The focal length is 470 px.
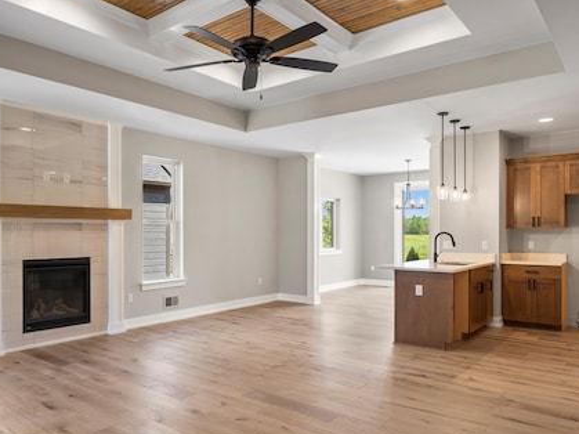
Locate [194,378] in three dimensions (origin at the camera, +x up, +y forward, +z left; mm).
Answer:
(-1443, 4064, 861)

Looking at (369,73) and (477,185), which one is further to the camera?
(477,185)

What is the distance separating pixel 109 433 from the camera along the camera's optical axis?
9.49 feet

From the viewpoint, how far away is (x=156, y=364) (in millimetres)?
4468

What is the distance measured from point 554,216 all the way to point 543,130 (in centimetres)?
117

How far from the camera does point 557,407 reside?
11.9ft

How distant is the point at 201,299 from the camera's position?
731 centimetres

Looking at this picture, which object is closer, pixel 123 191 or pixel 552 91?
pixel 552 91

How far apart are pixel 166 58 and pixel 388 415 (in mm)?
3716

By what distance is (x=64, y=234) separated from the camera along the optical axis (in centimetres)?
543

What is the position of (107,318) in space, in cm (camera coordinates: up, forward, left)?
(-133, 584, 239)

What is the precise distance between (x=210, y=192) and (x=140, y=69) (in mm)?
3008

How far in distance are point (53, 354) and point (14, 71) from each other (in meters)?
2.90

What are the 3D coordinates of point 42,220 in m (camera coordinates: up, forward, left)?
(-0.04, 5.20, 2.91)

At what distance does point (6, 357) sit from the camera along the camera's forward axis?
4.63 meters

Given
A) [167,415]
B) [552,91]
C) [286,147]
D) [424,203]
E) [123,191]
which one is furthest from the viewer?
[424,203]

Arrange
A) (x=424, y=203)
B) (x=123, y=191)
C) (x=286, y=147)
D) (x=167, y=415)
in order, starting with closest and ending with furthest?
(x=167, y=415) → (x=123, y=191) → (x=286, y=147) → (x=424, y=203)

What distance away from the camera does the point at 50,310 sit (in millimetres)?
5316

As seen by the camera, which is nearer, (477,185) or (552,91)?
(552,91)

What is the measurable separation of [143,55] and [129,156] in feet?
6.98

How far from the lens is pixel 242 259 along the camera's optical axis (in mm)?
8171

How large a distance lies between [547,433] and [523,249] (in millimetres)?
4358

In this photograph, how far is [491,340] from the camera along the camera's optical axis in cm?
577
